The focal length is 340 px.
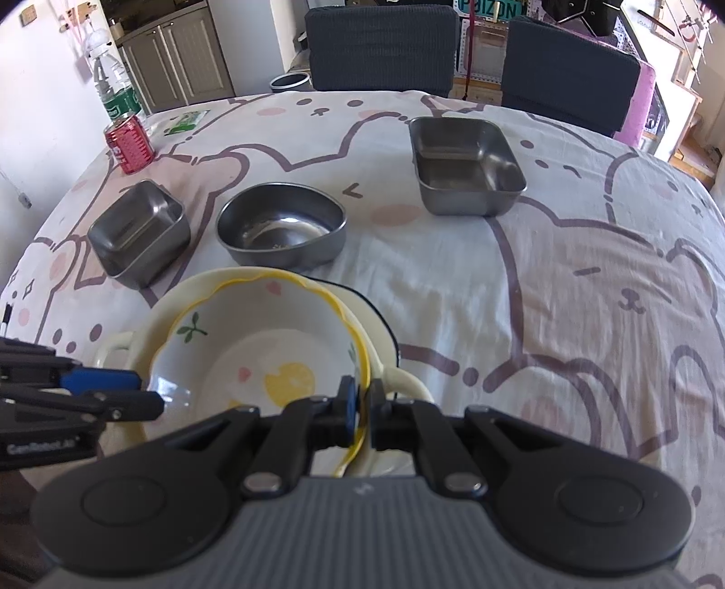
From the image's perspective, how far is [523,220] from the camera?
0.307 m

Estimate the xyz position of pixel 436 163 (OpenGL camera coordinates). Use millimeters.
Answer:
(85, 167, -358)

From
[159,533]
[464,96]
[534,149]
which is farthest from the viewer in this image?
[464,96]

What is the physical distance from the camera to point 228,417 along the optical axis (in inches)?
3.15

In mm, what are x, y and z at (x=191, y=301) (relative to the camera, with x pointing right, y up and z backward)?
(-104, 4, -186)

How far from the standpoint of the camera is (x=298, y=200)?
296 mm

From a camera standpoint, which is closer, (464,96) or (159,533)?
(159,533)

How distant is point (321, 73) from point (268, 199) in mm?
695

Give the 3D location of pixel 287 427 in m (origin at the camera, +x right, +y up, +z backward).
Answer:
(-0.018, -0.029, -0.077)

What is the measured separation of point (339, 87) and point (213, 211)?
26.27 inches

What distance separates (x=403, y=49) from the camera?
66.5 centimetres

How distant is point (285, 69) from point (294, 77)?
12.8 cm

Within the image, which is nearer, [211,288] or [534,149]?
[211,288]

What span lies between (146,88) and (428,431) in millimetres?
3087

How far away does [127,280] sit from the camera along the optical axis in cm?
26.7

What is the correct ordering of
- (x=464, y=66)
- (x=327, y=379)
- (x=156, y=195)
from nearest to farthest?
(x=327, y=379)
(x=156, y=195)
(x=464, y=66)

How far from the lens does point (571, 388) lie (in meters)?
0.220

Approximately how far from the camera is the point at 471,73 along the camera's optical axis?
1.509 meters

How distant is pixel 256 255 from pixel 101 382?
0.154m

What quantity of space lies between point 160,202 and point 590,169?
1.827 ft

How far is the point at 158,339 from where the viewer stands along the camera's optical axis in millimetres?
182

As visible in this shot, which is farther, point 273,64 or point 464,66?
point 273,64

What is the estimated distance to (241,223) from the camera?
0.300 metres
